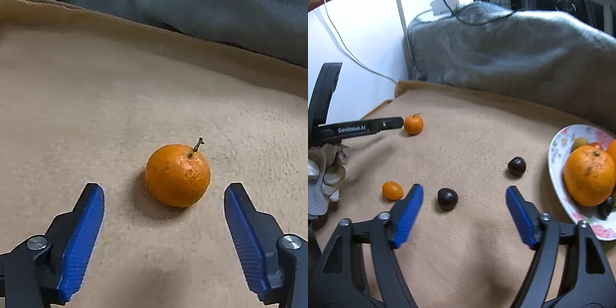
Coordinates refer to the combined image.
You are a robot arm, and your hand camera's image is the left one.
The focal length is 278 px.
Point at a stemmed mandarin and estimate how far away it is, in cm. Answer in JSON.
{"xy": [178, 175], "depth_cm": 13.7}
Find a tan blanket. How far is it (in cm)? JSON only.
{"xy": [35, 134], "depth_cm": 15.8}
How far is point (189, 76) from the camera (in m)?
0.229
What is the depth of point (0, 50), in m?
0.196
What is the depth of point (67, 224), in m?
0.084
